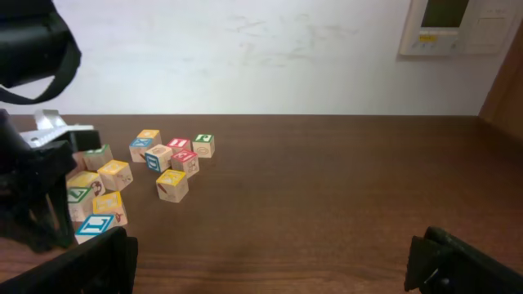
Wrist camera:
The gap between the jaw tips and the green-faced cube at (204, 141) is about 0.365 m.
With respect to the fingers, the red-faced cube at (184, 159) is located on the left.
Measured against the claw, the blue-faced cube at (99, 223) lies left.
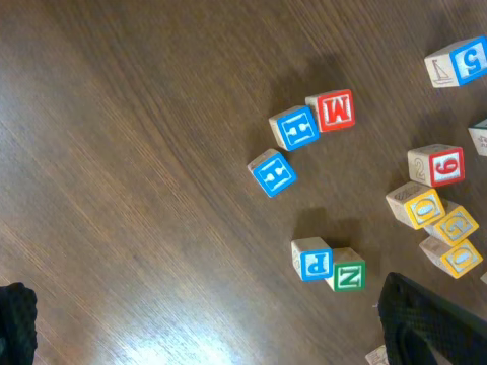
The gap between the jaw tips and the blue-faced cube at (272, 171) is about 0.210 m.
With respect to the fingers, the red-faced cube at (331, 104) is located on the right.
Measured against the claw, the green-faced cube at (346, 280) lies right.
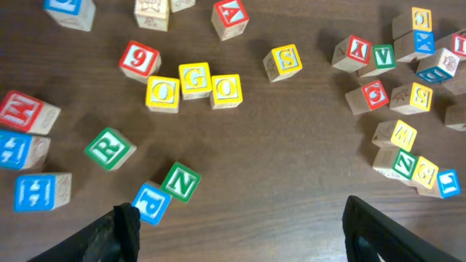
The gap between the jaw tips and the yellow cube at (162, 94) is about 0.171 m.
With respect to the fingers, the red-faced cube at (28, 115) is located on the left.
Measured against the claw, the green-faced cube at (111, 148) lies left.
